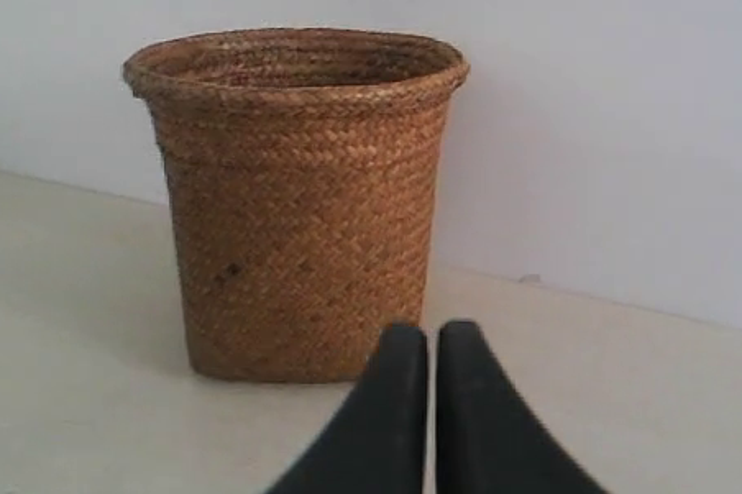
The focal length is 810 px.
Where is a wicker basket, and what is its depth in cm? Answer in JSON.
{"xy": [301, 133], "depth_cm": 52.8}
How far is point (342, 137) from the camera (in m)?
0.536
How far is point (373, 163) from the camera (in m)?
0.554
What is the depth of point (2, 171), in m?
1.062
